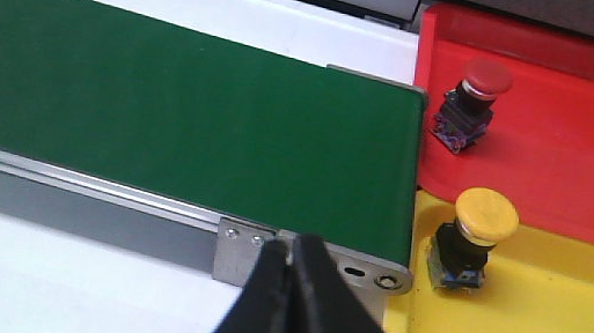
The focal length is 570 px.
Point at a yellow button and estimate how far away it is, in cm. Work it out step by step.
Position in the image: (486, 215)
Edges: (475, 187), (498, 241)
Size in pixels = √((498 - 475)² + (241 - 187)²) = 59 px
Real size ≈ 3.6 cm
Distance from the camera = focal length × real size / size in pixels = 570 × 3.6 / 59 = 34.8 cm
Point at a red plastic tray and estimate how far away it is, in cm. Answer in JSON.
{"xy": [572, 146], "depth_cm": 50.6}
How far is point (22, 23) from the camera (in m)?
0.401
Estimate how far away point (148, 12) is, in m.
0.548
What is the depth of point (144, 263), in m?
0.369
